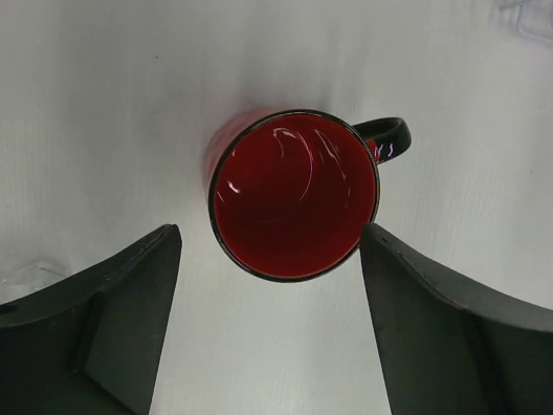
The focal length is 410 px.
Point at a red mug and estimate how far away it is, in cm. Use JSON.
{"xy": [292, 178], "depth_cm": 27.5}
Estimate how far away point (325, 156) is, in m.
0.249
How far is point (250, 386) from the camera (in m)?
0.321
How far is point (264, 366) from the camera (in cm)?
32.0
